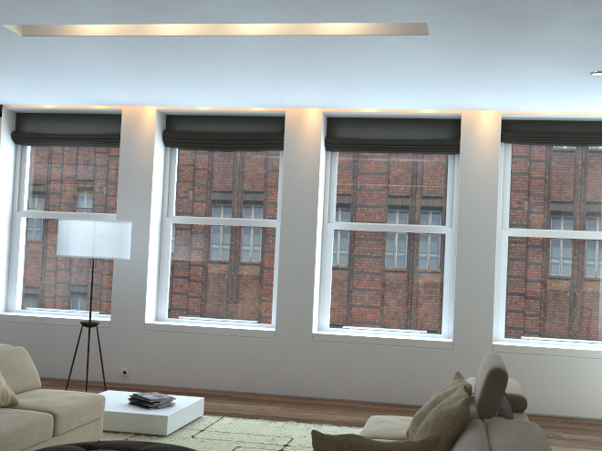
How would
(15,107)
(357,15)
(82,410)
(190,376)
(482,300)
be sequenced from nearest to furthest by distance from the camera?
(357,15)
(82,410)
(482,300)
(190,376)
(15,107)

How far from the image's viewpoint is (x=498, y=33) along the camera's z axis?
5.36m

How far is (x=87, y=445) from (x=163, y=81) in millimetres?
3866

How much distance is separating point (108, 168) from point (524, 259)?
4751mm

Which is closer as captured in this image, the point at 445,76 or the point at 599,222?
the point at 445,76

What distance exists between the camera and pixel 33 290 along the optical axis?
942 centimetres

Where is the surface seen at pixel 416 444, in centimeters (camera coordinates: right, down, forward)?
(45, 86, 314)

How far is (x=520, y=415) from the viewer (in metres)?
4.61

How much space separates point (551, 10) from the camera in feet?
15.9

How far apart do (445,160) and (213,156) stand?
257 centimetres

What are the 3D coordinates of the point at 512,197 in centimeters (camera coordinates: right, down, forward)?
(222, -30, 845)

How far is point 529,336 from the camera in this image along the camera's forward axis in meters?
8.31

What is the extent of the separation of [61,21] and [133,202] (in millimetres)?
3450

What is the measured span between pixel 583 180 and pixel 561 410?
7.73ft

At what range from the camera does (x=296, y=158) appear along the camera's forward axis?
8548 millimetres

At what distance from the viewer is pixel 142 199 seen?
886 centimetres

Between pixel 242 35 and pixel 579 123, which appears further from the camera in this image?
pixel 579 123

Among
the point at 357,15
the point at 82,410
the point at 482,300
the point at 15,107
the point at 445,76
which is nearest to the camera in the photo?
the point at 357,15

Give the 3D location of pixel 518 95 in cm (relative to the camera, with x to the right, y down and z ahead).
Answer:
(195, -117, 722)

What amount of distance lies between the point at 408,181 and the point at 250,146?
5.80 ft

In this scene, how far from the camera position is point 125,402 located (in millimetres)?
6734

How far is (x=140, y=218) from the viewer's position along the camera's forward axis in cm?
885

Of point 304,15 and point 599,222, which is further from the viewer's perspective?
point 599,222
